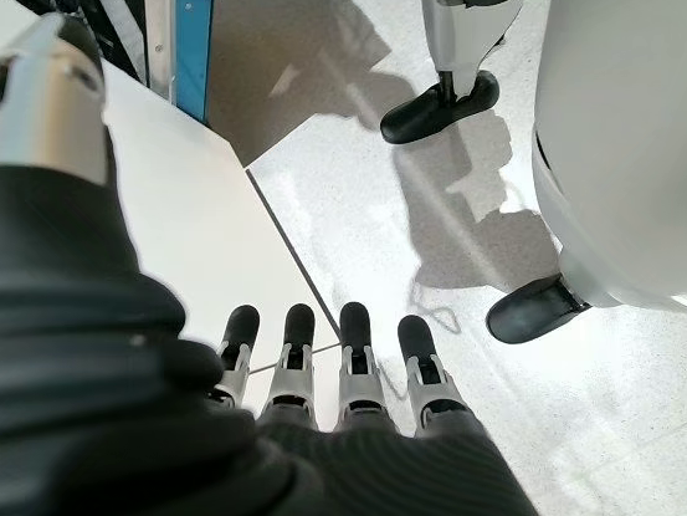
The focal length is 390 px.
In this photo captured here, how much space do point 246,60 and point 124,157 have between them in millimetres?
486

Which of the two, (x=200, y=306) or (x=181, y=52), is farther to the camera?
(x=181, y=52)

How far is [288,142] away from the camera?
0.679 m

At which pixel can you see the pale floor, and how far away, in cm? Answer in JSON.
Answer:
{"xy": [355, 174], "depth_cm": 63.9}

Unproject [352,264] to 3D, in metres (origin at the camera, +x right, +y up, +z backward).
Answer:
(0.013, -0.009, -0.607)

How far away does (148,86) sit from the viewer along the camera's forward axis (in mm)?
504

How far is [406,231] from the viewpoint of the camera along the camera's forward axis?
601 mm

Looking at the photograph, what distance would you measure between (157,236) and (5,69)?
0.909 ft

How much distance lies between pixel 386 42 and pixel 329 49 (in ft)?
0.340

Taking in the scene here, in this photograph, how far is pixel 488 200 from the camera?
1.918 ft

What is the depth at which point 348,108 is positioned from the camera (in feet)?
2.191

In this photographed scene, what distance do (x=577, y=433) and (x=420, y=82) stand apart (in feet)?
1.763

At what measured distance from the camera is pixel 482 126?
61.0 centimetres

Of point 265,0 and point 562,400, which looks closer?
point 562,400

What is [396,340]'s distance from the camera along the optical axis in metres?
0.571

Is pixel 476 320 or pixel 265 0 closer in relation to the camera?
pixel 476 320

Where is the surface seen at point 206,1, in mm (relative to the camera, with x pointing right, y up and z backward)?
(-158, 295, -434)

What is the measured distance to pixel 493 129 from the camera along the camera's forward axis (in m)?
0.605
